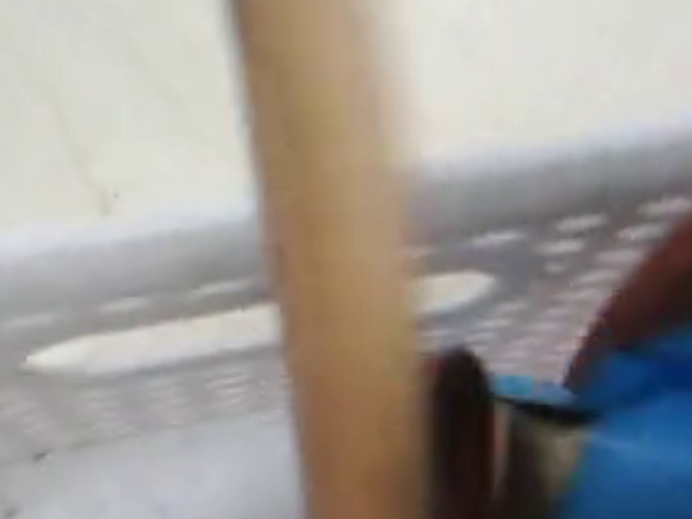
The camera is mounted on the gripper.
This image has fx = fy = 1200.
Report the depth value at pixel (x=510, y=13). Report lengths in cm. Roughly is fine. 21 cm.
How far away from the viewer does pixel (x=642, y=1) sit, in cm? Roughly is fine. 22 cm.
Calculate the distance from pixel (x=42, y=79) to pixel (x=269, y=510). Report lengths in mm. 81 mm.
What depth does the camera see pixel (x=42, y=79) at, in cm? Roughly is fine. 20 cm.
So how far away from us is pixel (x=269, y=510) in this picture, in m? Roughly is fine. 0.19 m.
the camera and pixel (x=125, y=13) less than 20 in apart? Yes.
